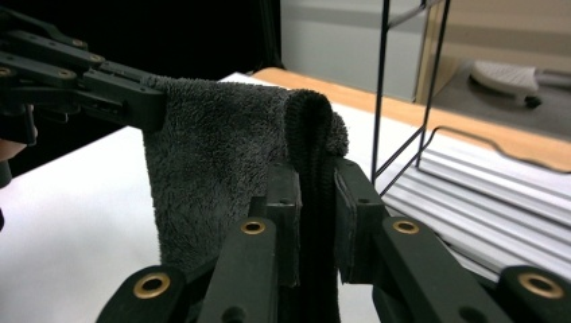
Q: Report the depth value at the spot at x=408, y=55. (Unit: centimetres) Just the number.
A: 142.6
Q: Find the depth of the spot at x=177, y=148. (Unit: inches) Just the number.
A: 6.5
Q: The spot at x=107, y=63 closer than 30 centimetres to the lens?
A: Yes
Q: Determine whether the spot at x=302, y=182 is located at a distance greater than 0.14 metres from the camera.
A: No
